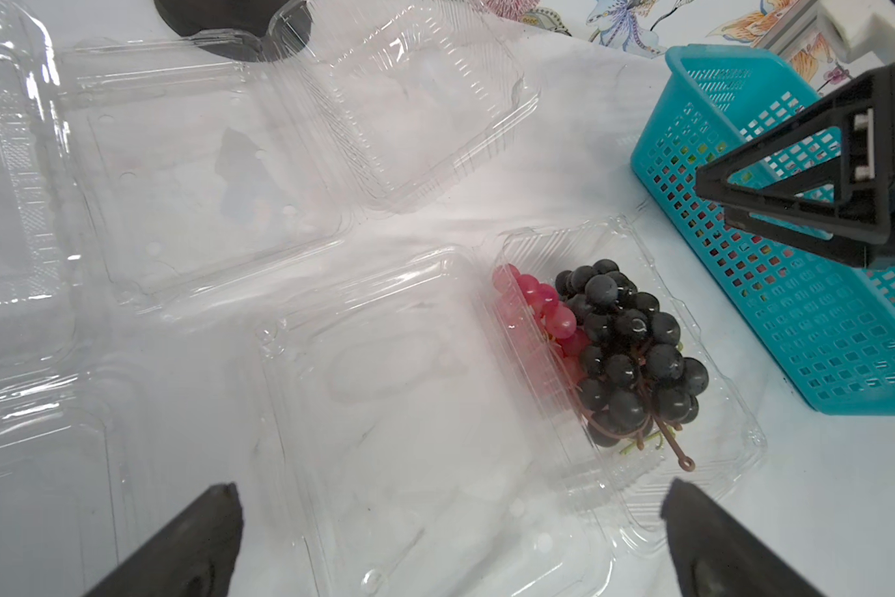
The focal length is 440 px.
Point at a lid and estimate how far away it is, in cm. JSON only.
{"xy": [457, 555], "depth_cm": 21.5}
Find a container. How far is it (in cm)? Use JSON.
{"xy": [232, 159], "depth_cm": 27.9}
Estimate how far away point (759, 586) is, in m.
0.068
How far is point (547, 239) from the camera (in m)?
0.355
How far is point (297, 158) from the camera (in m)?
0.299
